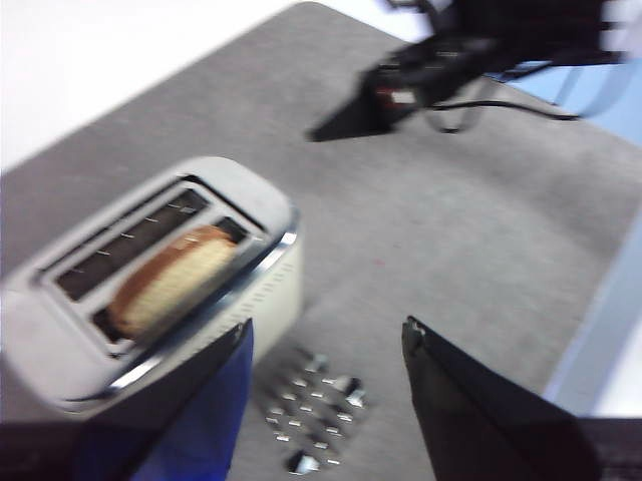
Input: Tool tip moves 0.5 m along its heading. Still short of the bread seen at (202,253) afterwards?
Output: No
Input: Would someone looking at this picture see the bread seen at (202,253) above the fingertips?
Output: Yes
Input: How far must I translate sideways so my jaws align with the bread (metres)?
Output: 0.103 m left
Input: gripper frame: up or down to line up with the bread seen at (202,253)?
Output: Down
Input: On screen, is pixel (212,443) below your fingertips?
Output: Yes
